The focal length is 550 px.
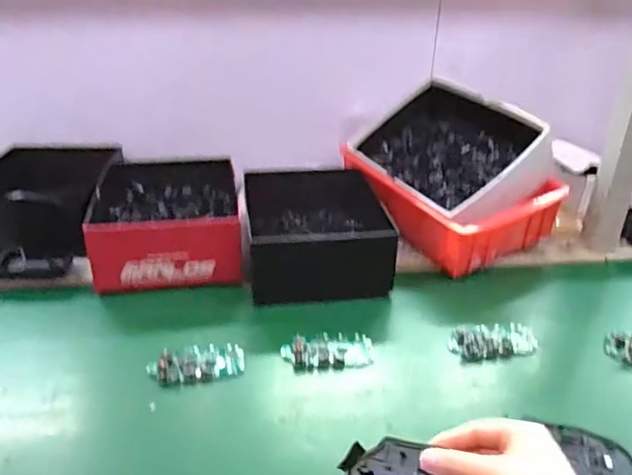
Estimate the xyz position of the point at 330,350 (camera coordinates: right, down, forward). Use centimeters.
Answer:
(1.6, 12.4, 60.7)

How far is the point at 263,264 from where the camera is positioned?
681mm

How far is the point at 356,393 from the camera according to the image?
563mm

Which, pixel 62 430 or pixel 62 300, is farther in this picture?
pixel 62 300

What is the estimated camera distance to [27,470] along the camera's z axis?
1.586ft

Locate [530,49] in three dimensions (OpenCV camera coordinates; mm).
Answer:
(348, -304, 895)

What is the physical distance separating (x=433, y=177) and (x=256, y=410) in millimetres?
419

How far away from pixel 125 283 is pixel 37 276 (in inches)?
4.67

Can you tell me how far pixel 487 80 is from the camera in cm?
93.8

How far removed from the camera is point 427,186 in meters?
0.782

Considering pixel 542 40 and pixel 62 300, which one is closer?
pixel 62 300

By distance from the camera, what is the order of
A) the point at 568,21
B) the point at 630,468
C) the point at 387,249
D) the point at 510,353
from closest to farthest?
the point at 630,468 < the point at 510,353 < the point at 387,249 < the point at 568,21

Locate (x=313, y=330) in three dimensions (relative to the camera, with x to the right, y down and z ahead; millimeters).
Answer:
(-3, 111, 659)

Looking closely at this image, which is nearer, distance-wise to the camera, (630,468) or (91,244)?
(630,468)

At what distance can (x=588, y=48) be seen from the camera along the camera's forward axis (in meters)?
0.859

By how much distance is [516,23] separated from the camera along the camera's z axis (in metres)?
0.885

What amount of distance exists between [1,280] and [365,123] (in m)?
0.583

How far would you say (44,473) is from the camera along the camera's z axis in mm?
481

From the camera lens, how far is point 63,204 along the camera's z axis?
766 mm

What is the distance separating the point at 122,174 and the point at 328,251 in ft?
1.238

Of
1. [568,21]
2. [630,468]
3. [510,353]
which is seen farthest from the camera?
[568,21]

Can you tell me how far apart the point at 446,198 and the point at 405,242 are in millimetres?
87

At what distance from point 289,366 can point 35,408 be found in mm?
253
